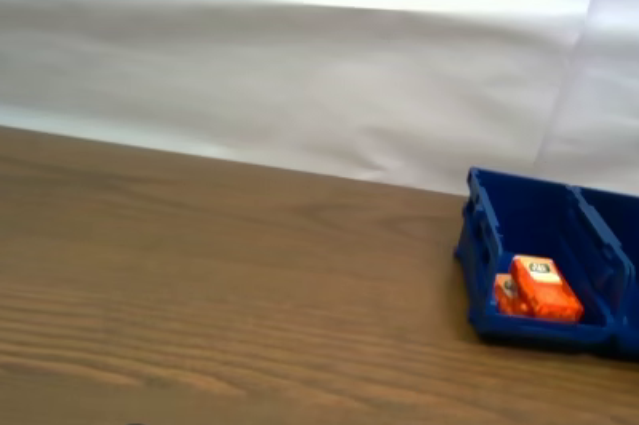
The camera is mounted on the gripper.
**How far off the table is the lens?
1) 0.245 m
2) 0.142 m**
1

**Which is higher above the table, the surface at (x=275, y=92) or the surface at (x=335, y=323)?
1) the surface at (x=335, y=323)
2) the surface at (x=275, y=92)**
2

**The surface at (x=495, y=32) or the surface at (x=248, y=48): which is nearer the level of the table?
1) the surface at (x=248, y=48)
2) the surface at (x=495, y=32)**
1

